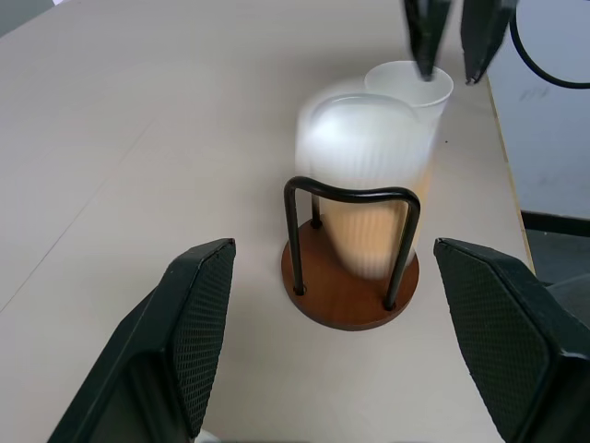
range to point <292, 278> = 27.0 centimetres.
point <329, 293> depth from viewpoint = 26.0 centimetres.
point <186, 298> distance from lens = 6.8 centimetres.
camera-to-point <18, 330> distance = 26.5 centimetres.
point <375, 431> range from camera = 20.7 centimetres.
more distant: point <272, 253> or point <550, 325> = Point <272, 253>.
